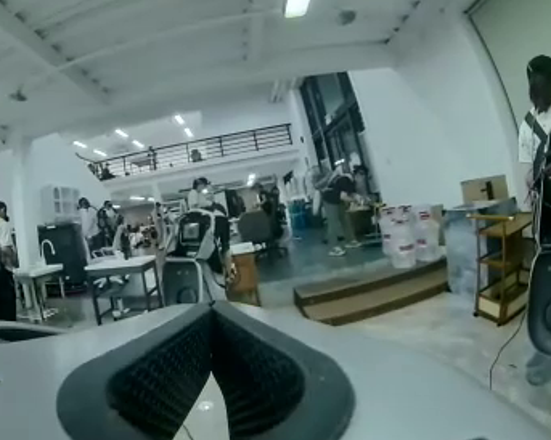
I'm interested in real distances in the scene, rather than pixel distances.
Query: Work out how far point (50, 32) is from point (413, 28). No need to be exact. Spell it out.
Result: Three hundred seventy-five centimetres
Query: Let me know the depth of point (10, 87). No need to be exact. Spell it out.
Result: One hundred thirty-two centimetres
Query: Of the two, point (39, 273) and point (413, 28), which one is farther back?
Result: Point (413, 28)
Query: Point (39, 273) to point (407, 225), how far? No need to be exact. Spell it out.
Result: Four hundred thirteen centimetres
Query: Any idea how far point (10, 87) is from point (53, 235)? No need to be exact. Spell it out.
Result: Two hundred one centimetres
Query: Point (426, 233) — depth? No need to be exact. Spell it out.
Result: Two hundred seventy-four centimetres
